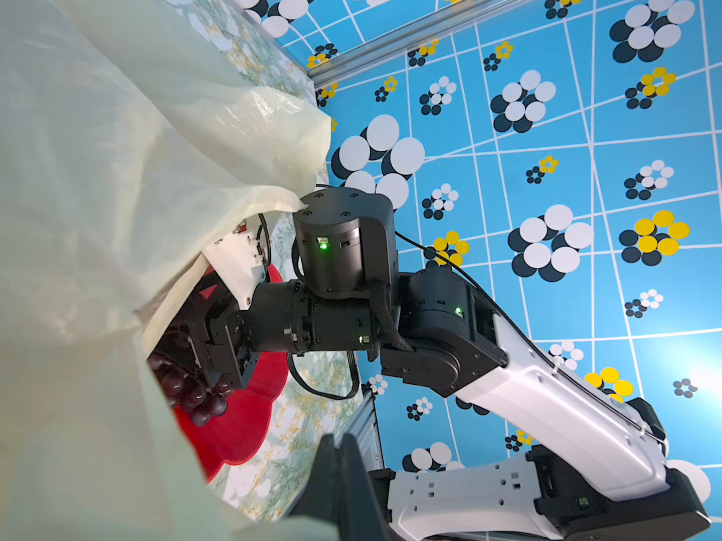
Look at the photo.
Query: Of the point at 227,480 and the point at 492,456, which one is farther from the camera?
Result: point at 492,456
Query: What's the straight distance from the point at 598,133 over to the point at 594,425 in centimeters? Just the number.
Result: 57.1
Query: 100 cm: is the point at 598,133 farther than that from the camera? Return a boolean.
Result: False
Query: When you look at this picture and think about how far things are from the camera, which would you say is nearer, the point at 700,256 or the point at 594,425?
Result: point at 594,425
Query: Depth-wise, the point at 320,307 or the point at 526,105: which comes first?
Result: point at 320,307
